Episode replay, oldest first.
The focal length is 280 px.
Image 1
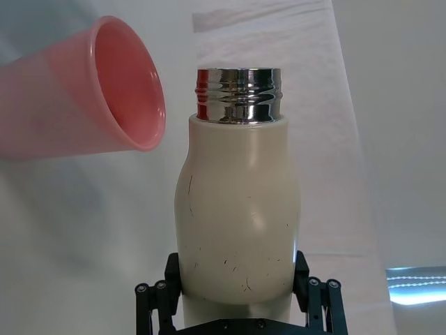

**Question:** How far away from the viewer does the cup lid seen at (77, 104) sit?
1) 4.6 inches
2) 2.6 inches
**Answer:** 1)

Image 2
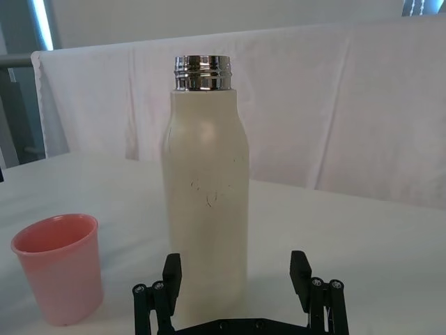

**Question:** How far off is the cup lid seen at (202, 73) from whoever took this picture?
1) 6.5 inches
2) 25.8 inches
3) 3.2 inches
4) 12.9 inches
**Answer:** 1)

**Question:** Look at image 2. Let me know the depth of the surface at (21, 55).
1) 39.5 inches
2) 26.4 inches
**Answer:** 1)

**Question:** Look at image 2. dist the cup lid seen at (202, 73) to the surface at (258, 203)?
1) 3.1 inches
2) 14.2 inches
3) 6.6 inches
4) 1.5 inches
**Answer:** 2)

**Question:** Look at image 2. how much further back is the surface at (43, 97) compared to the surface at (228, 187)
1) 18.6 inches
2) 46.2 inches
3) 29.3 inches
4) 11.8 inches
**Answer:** 3)

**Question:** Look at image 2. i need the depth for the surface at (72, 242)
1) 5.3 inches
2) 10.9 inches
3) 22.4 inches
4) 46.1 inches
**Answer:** 2)

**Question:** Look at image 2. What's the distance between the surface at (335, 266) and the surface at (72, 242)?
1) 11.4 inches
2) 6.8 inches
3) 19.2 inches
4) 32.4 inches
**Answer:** 1)

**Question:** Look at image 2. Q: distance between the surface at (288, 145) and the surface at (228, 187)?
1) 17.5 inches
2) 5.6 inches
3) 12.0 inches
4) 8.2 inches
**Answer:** 1)

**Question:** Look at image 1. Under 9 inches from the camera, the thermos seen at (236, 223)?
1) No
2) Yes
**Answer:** 2)

